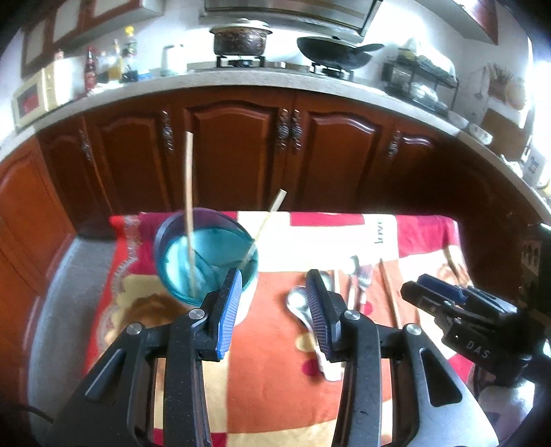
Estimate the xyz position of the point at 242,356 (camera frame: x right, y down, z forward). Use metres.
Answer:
(-0.041, 0.184, 0.255)

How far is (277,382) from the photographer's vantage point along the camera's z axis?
230mm

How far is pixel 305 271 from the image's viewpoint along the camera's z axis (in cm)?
37.3

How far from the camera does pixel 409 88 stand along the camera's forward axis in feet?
2.601

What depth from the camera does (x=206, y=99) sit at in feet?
1.837

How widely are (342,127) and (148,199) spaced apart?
2.694 ft

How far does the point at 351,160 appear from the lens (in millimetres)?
753

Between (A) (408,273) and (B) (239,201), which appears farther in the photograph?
(B) (239,201)

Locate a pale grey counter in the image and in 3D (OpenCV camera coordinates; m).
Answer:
(276, 84), at (0.012, -0.419, 0.534)

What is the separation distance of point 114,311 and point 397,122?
99.2 cm

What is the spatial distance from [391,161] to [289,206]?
1.567 feet

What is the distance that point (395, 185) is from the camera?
838mm

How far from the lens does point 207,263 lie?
0.266m

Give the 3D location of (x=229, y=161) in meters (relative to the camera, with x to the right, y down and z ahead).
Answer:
(-0.152, -0.228, 0.725)

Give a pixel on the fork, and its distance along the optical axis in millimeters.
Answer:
(365,279), 367 millimeters

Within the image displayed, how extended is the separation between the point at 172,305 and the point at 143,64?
1.288m

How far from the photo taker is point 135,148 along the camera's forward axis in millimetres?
634

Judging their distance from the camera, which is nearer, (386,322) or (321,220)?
(386,322)

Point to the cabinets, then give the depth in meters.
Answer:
[241,151], 0.705 meters

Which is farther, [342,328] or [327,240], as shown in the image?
[327,240]
